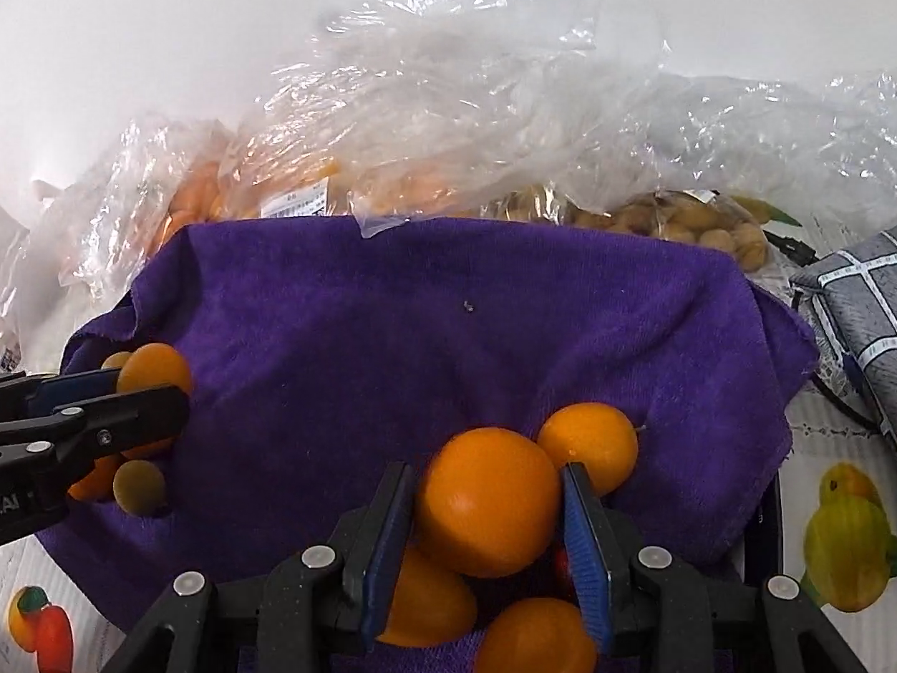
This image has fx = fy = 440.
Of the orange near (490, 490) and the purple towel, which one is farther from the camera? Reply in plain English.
The purple towel, by depth.
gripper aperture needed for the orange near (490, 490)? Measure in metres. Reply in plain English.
0.034 metres, roughly.
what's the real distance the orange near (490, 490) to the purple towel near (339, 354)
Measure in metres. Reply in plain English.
About 0.119 metres apart.
